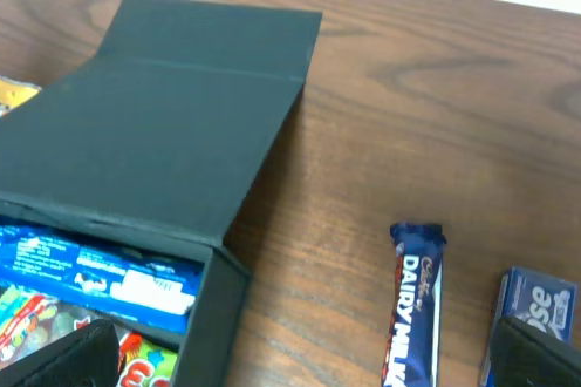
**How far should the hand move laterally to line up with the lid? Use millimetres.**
left by 109

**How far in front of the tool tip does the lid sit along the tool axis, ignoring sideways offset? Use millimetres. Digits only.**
166

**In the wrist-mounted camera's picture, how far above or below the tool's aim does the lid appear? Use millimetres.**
up by 4

